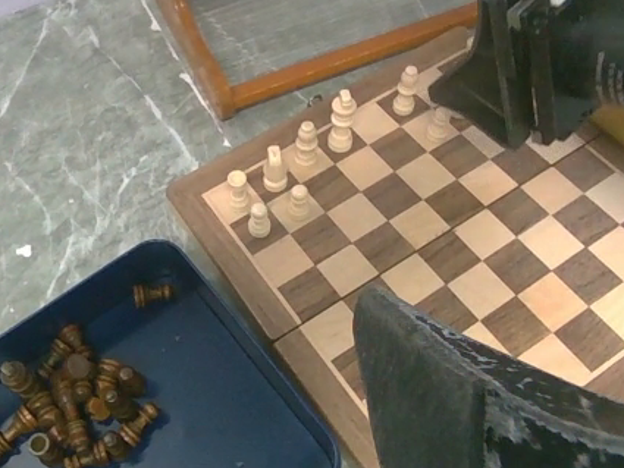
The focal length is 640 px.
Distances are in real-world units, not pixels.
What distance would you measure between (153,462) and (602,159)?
37.3 cm

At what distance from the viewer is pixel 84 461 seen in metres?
0.369

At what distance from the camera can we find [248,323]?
42.8 cm

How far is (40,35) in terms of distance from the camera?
1.861ft

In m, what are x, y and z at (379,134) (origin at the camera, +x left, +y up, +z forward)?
(-0.048, 0.075, 0.493)

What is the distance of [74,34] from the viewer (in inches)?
22.39

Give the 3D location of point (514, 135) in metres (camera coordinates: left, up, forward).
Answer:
(-0.113, 0.057, 0.388)

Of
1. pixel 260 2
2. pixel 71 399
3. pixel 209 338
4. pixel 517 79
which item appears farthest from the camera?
pixel 260 2

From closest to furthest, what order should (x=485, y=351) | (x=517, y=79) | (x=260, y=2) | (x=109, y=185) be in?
(x=485, y=351)
(x=517, y=79)
(x=109, y=185)
(x=260, y=2)

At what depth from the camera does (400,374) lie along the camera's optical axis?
120mm

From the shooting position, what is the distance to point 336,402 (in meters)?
0.389

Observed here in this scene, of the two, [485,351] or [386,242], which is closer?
[485,351]

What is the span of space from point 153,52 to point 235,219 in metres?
0.212

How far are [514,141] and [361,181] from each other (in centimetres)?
11.4

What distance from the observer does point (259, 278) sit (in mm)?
427

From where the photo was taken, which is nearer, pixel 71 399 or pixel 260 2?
pixel 71 399

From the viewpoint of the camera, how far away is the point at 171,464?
1.266 ft

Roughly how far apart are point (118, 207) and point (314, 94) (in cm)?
19.1

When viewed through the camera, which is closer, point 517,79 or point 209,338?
point 517,79

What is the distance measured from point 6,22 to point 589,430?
642mm

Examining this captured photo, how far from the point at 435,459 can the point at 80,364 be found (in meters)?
0.327

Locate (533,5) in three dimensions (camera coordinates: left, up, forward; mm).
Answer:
(-103, 109, 321)

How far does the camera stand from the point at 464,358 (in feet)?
0.336
